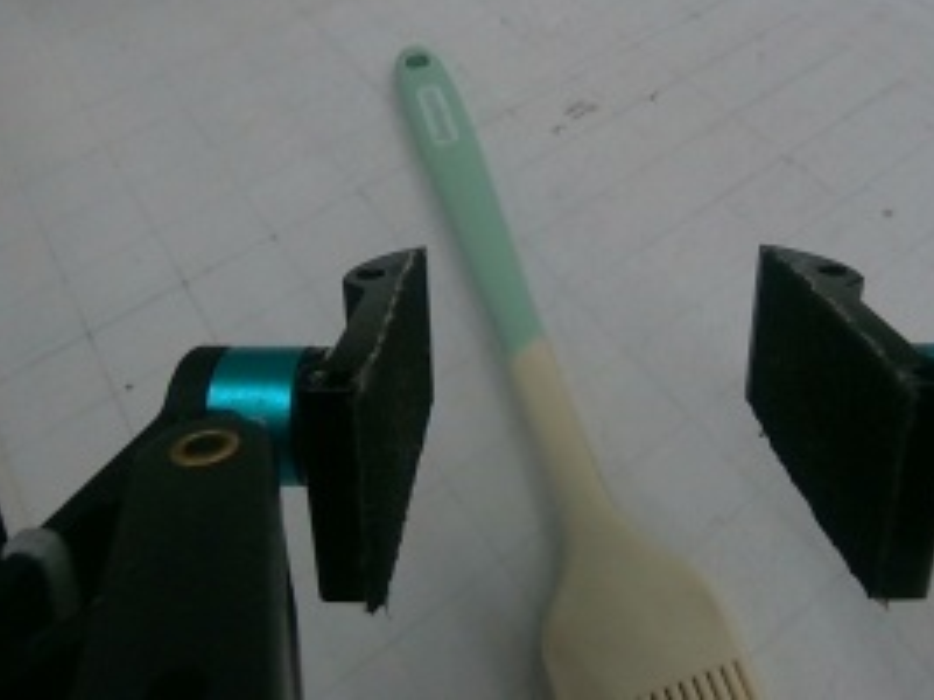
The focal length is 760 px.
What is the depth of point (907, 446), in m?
0.068
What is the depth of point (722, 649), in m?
0.123
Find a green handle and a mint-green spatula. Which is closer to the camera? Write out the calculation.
Green handle: at (435, 110), depth ≈ 21.1 cm
Mint-green spatula: at (641, 638), depth ≈ 12.4 cm
Compare the depths: 12.4 < 21.1
Answer: mint-green spatula
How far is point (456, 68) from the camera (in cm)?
22.5
